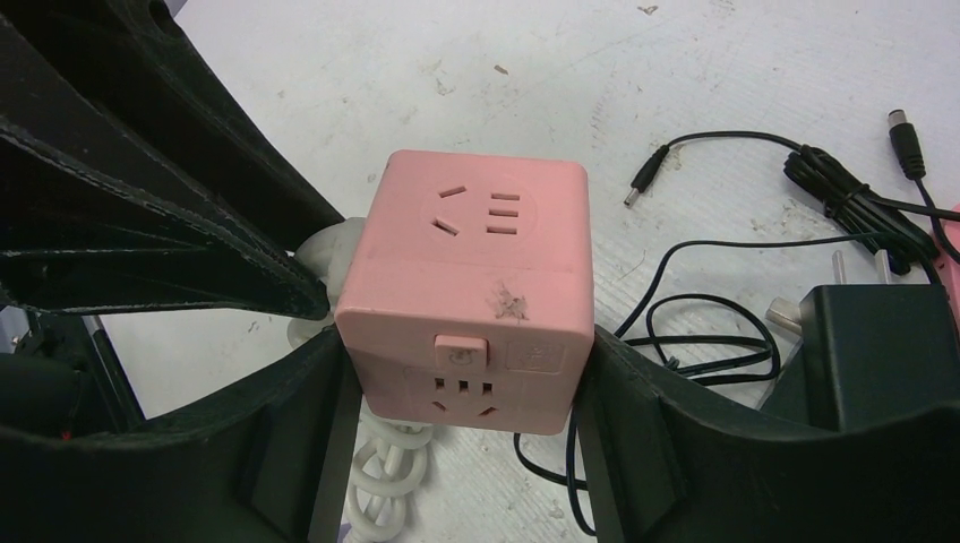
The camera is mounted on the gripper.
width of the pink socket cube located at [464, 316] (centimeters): 5.6
